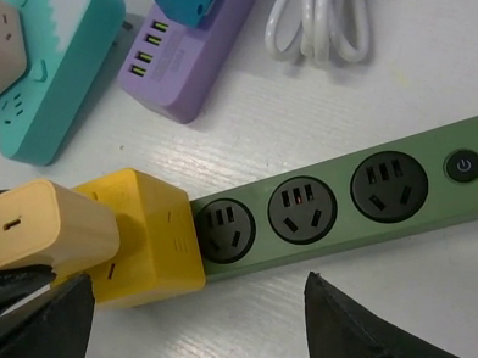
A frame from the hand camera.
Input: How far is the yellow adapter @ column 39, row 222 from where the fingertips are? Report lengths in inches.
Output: ~2.6 in
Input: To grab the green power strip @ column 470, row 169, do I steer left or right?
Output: right
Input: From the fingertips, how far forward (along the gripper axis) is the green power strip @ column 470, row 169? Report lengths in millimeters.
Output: ~85 mm
